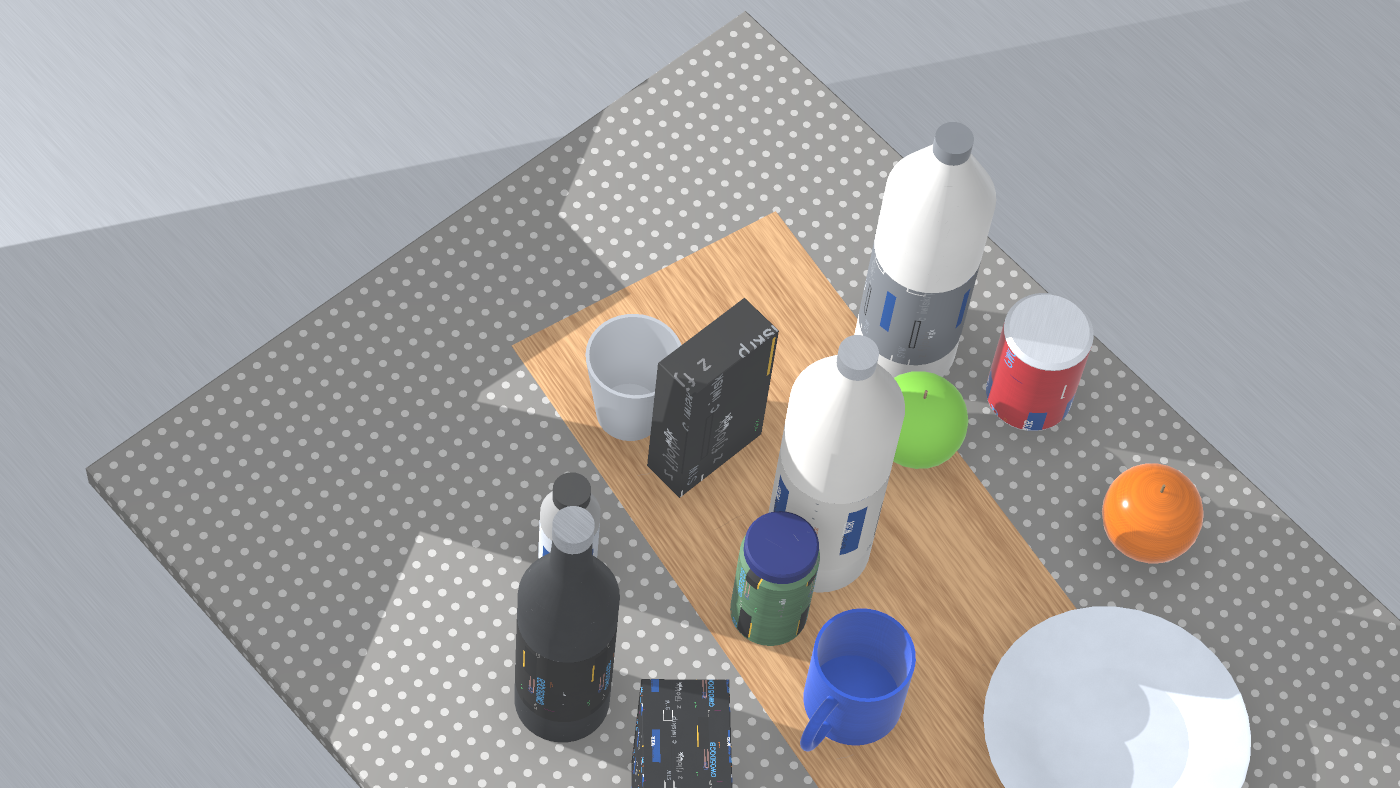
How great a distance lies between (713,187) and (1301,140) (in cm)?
132.3

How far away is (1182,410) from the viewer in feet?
11.852

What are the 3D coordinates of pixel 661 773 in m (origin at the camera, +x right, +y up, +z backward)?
(-0.028, -0.277, -2.267)

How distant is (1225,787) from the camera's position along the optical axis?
2445 millimetres

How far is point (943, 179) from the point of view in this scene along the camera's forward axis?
2.399m

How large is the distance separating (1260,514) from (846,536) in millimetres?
382

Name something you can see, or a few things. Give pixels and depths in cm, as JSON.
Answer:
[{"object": "can", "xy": [1039, 361], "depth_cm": 252.3}, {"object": "bottle", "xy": [840, 455], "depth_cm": 232.7}]

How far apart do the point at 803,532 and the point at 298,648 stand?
1.366ft

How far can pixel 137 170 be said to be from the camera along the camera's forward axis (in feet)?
12.081

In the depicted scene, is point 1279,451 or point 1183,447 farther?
point 1279,451

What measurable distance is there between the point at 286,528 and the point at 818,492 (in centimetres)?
45.2

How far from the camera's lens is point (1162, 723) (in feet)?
8.156

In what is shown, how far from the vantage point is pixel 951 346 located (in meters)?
2.595

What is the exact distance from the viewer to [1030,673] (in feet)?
8.171

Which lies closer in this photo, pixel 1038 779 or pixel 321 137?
pixel 1038 779

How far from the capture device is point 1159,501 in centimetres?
250.5

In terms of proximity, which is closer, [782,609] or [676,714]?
[676,714]

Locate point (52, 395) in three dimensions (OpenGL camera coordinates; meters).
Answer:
(-0.735, -0.002, -3.524)
